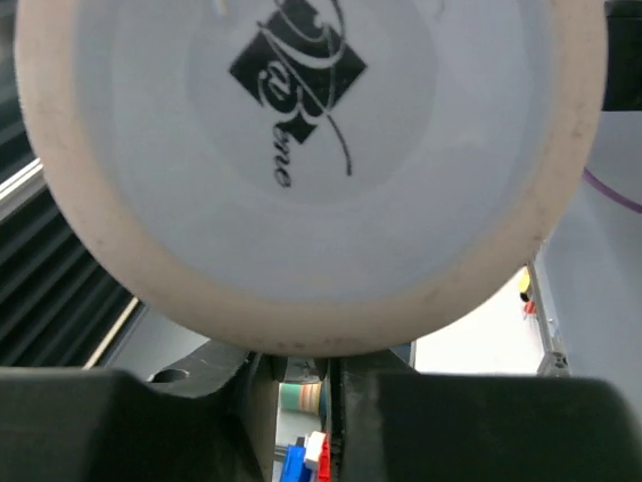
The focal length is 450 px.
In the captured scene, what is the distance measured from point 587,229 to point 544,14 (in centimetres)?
71.9

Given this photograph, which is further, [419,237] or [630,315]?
[630,315]

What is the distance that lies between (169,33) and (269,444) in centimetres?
8.3

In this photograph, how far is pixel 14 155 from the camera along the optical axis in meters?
2.253

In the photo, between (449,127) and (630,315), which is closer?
(449,127)

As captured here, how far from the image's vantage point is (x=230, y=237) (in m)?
0.071

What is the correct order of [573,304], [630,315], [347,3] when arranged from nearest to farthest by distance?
[347,3], [630,315], [573,304]

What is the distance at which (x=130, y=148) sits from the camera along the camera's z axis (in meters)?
0.067

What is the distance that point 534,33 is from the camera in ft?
0.220

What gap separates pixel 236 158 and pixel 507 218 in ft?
0.146

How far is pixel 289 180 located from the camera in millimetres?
69

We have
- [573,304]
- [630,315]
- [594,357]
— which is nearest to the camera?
[630,315]

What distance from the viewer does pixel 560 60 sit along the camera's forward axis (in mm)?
68

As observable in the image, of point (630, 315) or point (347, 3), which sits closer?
point (347, 3)

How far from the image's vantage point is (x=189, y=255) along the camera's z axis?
0.237 ft

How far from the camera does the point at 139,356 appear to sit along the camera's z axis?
2.957 m

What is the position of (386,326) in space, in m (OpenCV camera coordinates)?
(0.011, 0.015, 0.077)

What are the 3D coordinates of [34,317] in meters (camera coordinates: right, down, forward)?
(-1.713, 0.456, 2.659)

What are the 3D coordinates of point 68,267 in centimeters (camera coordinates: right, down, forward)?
(-157.3, 16.3, 277.6)

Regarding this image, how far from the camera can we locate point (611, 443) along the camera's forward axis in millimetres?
31

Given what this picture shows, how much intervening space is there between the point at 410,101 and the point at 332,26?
16 mm

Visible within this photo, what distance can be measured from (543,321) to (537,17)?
0.883 metres

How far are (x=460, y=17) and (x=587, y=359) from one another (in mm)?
700
